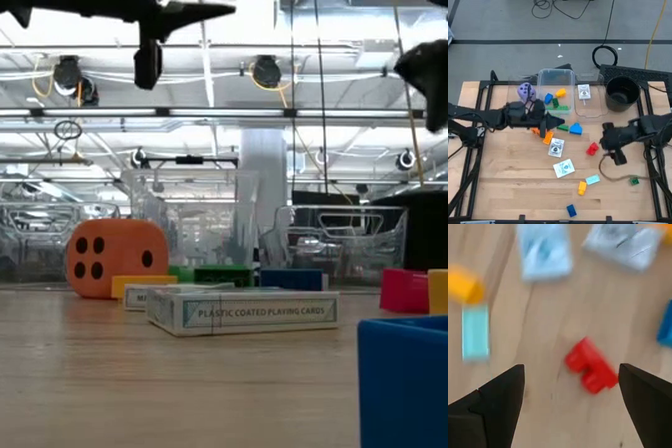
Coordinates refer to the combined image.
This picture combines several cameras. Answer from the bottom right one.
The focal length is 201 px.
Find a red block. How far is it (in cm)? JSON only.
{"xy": [591, 372], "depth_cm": 23.4}
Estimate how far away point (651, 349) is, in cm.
26.0
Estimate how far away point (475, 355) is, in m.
0.24
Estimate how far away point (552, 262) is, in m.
0.26
